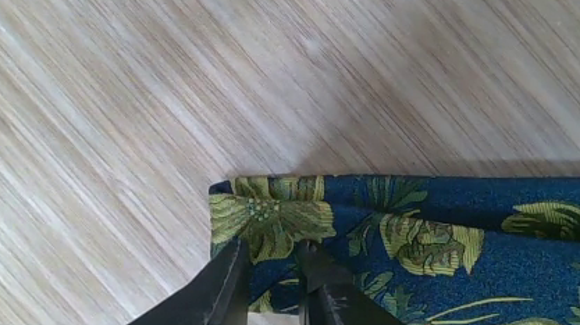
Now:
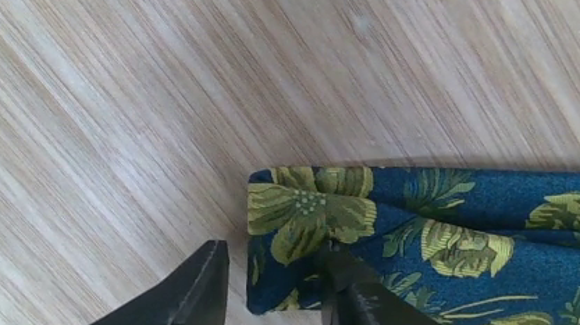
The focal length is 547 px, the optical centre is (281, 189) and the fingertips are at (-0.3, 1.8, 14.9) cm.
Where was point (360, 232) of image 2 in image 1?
[322, 234]
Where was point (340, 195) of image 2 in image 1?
[294, 200]
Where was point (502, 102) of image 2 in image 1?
[475, 108]
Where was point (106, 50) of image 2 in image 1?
[101, 97]
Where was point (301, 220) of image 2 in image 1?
[257, 226]
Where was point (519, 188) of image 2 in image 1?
[480, 197]
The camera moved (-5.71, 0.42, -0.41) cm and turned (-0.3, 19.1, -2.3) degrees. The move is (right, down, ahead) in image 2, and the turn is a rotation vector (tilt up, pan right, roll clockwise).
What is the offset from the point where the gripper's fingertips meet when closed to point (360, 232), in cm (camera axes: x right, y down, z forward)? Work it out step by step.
Match in image 1: (322, 234)
Lens distortion: small
With the camera's turn undone = (322, 234) rotated by (0.3, -19.1, 2.3) degrees = (135, 230)
Parallax in x = 135 - 360 = -225 px
Pixels from centre = 135 - 281 = -146 px
Depth = (focal length * move right - pixels from centre * move ahead) / parallax = (547 * (-5.71) - (-146) * (-0.41)) / (-225) = (-3123.37 - 59.86) / (-225) = -3183.23 / (-225) = 14.1 cm
Right of the camera = (x - centre x) * depth / focal length = (360 - 281) * 14.1 / 547 = 2.0 cm
Down from the camera = (y - centre y) * depth / focal length = (232 - 189) * 14.1 / 547 = 1.1 cm
Offset = (right, down, depth) - fingertips = (2.0, 1.1, 14.1) - (-0.3, 1.8, 14.9) = (2.3, -0.7, -0.8) cm
Would closing now pinch that exact spot? maybe
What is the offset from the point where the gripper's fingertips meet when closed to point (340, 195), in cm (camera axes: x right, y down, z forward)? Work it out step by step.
Match in image 1: (294, 200)
Lens distortion: small
With the camera's turn undone = (294, 200) rotated by (0.3, -19.1, 2.3) degrees = (106, 194)
Parallax in x = 106 - 340 = -234 px
Pixels from centre = 106 - 281 = -175 px
Depth = (focal length * move right - pixels from centre * move ahead) / parallax = (547 * (-5.71) - (-175) * (-0.41)) / (-234) = (-3123.37 - 71.75) / (-234) = -3195.12 / (-234) = 13.7 cm
Right of the camera = (x - centre x) * depth / focal length = (340 - 281) * 13.7 / 547 = 1.5 cm
Down from the camera = (y - centre y) * depth / focal length = (195 - 189) * 13.7 / 547 = 0.2 cm
Offset = (right, down, depth) - fingertips = (1.5, 0.2, 13.7) - (-0.3, 1.8, 14.9) = (1.8, -1.6, -1.2) cm
Would closing now pinch that exact spot? no
